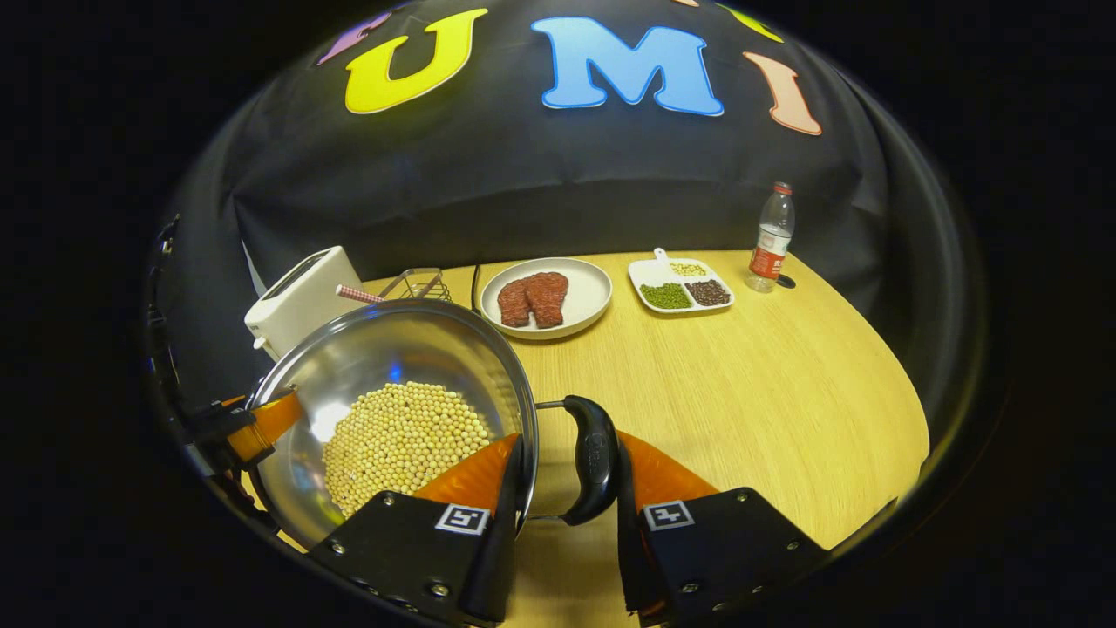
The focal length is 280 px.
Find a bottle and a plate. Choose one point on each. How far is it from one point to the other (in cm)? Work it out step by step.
Bottle: at (777, 216), depth ≈ 32.9 cm
Plate: at (590, 284), depth ≈ 46.4 cm
Difference across the image ≈ 33.1 cm
Depth difference = 46.4 − 32.9 = 13.5 cm
Straight-line distance = √(difference across the image² + depth difference²) = √(33.1² + 13.5²) = 35.7 cm
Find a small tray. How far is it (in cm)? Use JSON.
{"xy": [652, 273], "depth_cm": 47.1}
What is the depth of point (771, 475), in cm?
17.7
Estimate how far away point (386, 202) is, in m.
0.470
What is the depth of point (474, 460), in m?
0.107
